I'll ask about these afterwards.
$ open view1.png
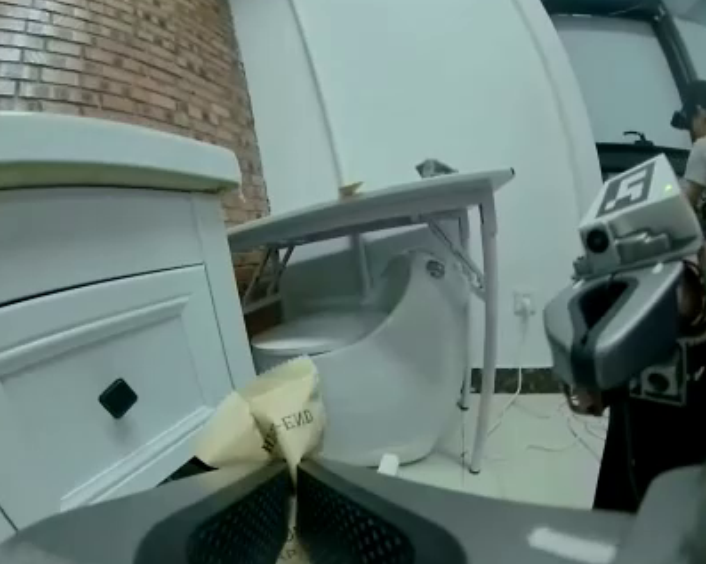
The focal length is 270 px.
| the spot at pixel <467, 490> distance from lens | 596 mm |
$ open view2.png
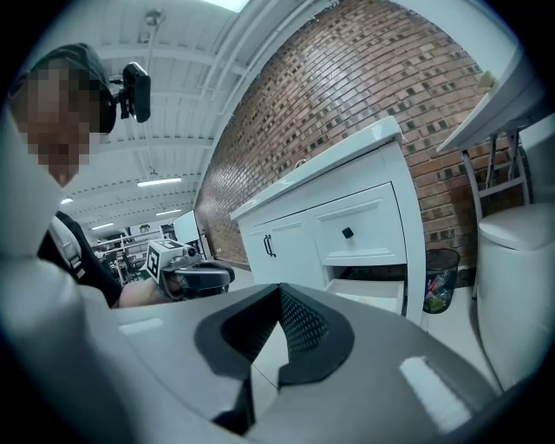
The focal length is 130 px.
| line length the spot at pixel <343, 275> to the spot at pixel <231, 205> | 2060 mm |
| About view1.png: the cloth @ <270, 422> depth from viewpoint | 98 mm |
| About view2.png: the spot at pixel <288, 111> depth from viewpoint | 959 mm |
